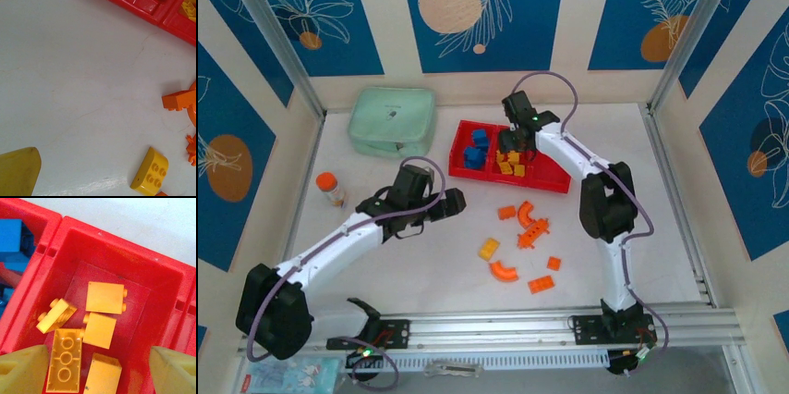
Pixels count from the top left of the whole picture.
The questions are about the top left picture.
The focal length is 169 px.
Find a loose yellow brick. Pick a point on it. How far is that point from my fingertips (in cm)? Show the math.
Where the fingertips would meet: pixel (124, 155), depth ≈ 9.4 cm
Loose yellow brick: pixel (151, 175), depth ≈ 22.4 cm
Ahead = object depth - fingertip depth = 22.4 - 9.4 = 13.0 cm
Right of the fingertips ≈ 3.8 cm
Down from the fingertips ≈ 7.6 cm
Total distance = √(ahead² + right² + down²) = √(13.0² + 3.8² + 7.6²) = 15.5 cm
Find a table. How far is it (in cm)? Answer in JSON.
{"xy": [69, 76], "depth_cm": 20.4}
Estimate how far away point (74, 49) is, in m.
0.208
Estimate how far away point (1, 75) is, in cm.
17.1
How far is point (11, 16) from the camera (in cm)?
17.8
